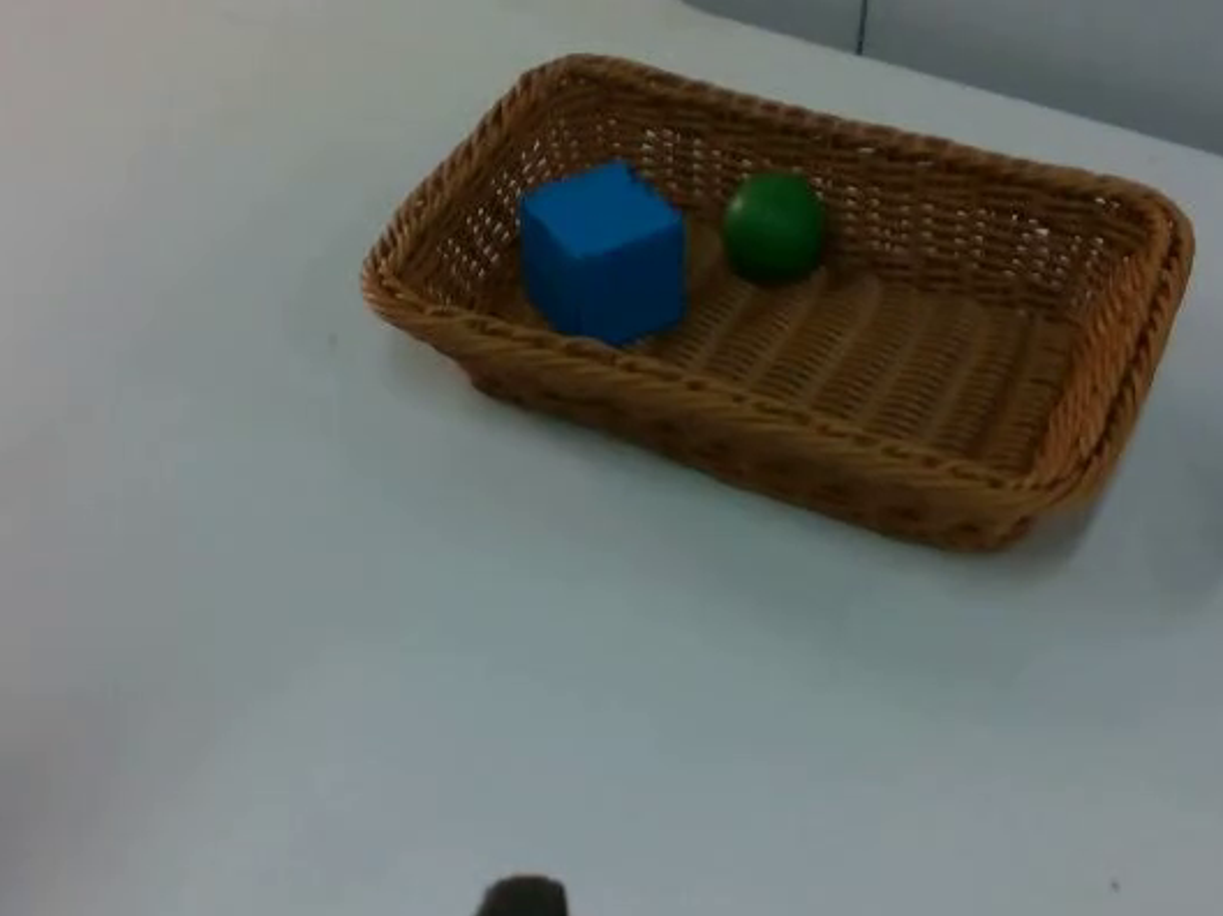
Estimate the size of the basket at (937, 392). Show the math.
True span ≈ 28.9 cm
Opposite edges: (399, 211), (1145, 390)
Span in pixels = √((1145 − 399)² + (390 − 211)²) = 767 px
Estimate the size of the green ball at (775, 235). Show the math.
True span ≈ 4.4 cm
Opposite edges: (775, 174), (775, 283)
Span in pixels = 283 − 174 = 109 px
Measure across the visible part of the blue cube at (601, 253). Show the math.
True span ≈ 6.4 cm
Opposite edges: (523, 253), (683, 253)
Span in pixels = 683 − 523 = 160 px
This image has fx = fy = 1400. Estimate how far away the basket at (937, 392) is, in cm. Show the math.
Distance from the camera = focal length × true span / span in pixels = 1400 × 28.9 / 767 = 52.8 cm
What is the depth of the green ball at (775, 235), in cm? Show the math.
Distance from the camera = focal length × true span / span in pixels = 1400 × 4.4 / 109 = 56.5 cm
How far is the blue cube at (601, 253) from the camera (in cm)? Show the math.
Distance from the camera = focal length × true span / span in pixels = 1400 × 6.4 / 160 = 56.0 cm
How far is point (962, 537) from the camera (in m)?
0.502
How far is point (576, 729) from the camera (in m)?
0.470
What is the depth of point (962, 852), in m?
0.438
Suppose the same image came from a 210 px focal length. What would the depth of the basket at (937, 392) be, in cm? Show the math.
Distance from the camera = focal length × true span / span in pixels = 210 × 28.9 / 767 = 7.9 cm
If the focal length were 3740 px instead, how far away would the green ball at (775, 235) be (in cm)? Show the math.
Distance from the camera = focal length × true span / span in pixels = 3740 × 4.4 / 109 = 151.0 cm
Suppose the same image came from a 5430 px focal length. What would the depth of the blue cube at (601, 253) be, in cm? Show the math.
Distance from the camera = focal length × true span / span in pixels = 5430 × 6.4 / 160 = 217.2 cm
